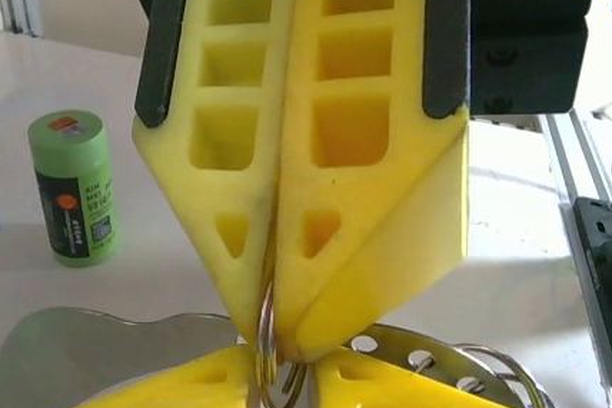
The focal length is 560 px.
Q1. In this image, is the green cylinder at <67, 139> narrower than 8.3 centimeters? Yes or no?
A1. Yes.

